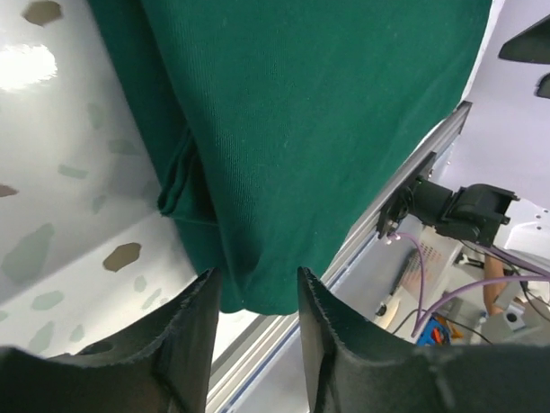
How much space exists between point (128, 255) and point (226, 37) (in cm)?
11.0

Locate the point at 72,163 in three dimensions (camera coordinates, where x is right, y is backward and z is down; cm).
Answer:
(-7.3, -12.6, -1.5)

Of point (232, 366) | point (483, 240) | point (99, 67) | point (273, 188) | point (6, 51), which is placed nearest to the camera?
point (6, 51)

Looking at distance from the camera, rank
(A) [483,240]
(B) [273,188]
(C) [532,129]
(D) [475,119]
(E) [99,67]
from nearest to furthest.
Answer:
(E) [99,67] → (B) [273,188] → (A) [483,240] → (C) [532,129] → (D) [475,119]

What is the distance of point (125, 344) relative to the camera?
0.237 ft

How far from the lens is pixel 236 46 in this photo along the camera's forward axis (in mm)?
109

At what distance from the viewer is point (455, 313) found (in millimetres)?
2759

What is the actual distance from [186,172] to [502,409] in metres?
0.111

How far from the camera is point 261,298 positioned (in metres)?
0.176

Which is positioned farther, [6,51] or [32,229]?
[32,229]

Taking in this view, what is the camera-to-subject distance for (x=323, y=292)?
110mm

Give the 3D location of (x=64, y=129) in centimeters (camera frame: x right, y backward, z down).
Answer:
(-7.1, -11.9, -2.6)

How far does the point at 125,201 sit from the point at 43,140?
43 mm

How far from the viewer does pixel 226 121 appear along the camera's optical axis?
0.116 m

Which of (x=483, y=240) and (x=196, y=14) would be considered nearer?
(x=196, y=14)

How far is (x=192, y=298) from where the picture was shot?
0.344 feet

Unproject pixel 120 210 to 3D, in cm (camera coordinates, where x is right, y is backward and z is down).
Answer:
(-6.7, -15.1, 0.2)

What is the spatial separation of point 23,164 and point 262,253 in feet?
0.308

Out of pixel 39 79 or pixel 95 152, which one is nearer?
pixel 39 79

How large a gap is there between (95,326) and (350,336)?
14.2cm

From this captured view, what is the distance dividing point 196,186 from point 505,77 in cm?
74.7

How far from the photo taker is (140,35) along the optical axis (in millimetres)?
116

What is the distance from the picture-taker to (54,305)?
145mm
